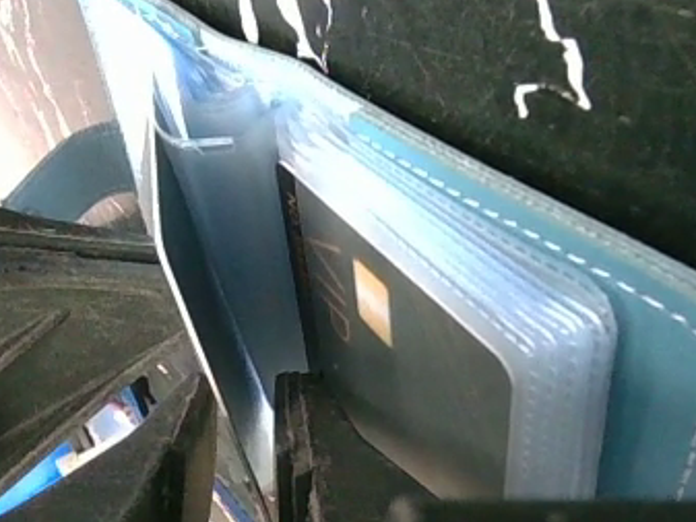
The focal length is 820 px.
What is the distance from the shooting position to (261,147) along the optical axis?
131 mm

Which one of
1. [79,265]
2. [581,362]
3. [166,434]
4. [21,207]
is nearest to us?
[581,362]

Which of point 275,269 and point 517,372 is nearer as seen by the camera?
point 517,372

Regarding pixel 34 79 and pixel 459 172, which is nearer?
pixel 459 172

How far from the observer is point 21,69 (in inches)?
11.66

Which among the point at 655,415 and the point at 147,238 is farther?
the point at 147,238

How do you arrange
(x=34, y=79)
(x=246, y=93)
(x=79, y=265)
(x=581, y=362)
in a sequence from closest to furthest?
1. (x=581, y=362)
2. (x=246, y=93)
3. (x=79, y=265)
4. (x=34, y=79)

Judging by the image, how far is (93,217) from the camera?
209 millimetres

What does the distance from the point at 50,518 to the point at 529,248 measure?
0.056 m

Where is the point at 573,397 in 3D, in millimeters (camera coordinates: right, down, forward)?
(23, 14, 84)

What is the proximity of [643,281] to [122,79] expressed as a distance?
119mm

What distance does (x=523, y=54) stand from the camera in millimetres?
85

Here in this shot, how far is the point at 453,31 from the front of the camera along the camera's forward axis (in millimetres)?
92

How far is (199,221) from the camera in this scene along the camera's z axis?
5.38 inches

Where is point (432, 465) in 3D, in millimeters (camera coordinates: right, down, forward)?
(12, 30, 119)

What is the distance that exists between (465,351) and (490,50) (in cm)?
3.4

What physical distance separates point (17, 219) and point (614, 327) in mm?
131

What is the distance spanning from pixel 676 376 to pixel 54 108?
249mm

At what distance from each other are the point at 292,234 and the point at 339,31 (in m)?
0.039

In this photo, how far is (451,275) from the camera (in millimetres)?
95

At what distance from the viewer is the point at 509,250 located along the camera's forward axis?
90 mm

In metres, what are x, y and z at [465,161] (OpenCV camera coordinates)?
(0.014, -0.012, 0.097)

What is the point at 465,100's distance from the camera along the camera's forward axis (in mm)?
96
